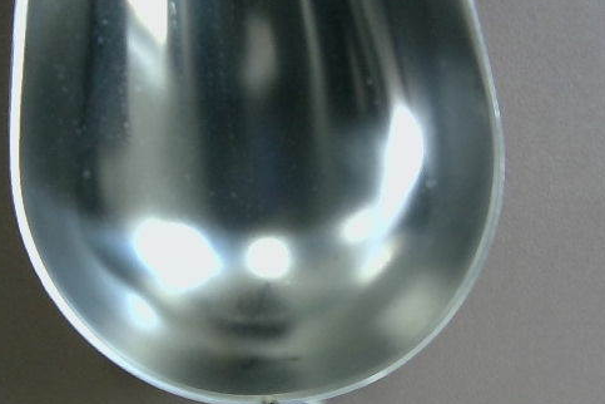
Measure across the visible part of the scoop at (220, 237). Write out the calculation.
Physical size ≈ 10.2 cm
Endpoints: (23, 237), (490, 237)
Apparent size = 490 - 23 = 467 px
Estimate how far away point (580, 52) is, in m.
0.155
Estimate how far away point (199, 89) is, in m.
0.141
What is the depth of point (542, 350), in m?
0.171
